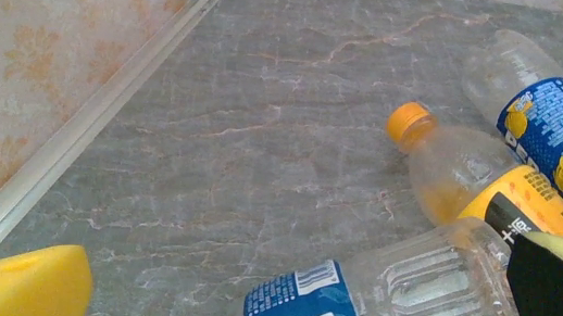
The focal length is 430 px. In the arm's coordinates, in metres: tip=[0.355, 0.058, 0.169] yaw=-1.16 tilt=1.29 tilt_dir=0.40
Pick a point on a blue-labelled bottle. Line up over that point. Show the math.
Blue-labelled bottle: at (385, 308)
Where the gripper would land: below the image
Offset right in the image ≈ 0.037 m
Offset up in the image ≈ 0.025 m
Image right, in the arm's axes = (cos(yaw), sin(yaw)) = (cos(-1.16), sin(-1.16)) = (0.399, -0.917)
Image up, in the arm's axes = (-sin(yaw), cos(yaw)) = (0.917, 0.399)
Move = offset right × image right + offset up × image up = 0.037 × (0.399, -0.917) + 0.025 × (0.917, 0.399) = (0.038, -0.024) m
Goal = tip + move = (0.355, 0.058) + (0.038, -0.024) = (0.393, 0.034) m
Length of the move = √(0.038² + (-0.024)²) = 0.045 m
Already lined up (within 0.02 m)? 0.045 ≥ 0.02, so no
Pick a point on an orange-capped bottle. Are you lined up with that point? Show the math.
Orange-capped bottle: at (461, 174)
Where the gripper would land: below the image
Offset right in the image ≈ 0.092 m
Offset up in the image ≈ 0.102 m
Image right, in the arm's axes = (cos(yaw), sin(yaw)) = (cos(-1.16), sin(-1.16)) = (0.399, -0.917)
Image up, in the arm's axes = (-sin(yaw), cos(yaw)) = (0.917, 0.399)
Move = offset right × image right + offset up × image up = 0.092 × (0.399, -0.917) + 0.102 × (0.917, 0.399) = (0.130, -0.044) m
Goal = tip + move = (0.355, 0.058) + (0.130, -0.044) = (0.485, 0.014) m
Length of the move = √(0.130² + (-0.044)²) = 0.137 m
Lined up (within 0.02 m)? 0.137 ≥ 0.02, so no
